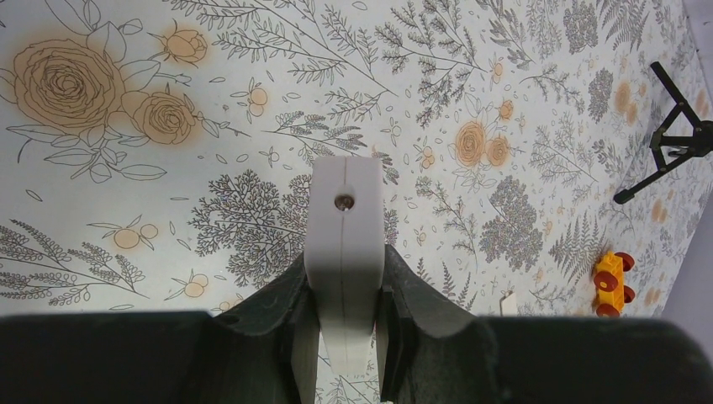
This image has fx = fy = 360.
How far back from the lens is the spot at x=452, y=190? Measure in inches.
12.6

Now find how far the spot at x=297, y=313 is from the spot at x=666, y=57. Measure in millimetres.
661

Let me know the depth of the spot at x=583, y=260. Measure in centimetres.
48.9

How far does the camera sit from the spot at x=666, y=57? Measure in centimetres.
50.6

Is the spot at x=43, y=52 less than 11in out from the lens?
yes

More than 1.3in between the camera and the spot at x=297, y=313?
yes

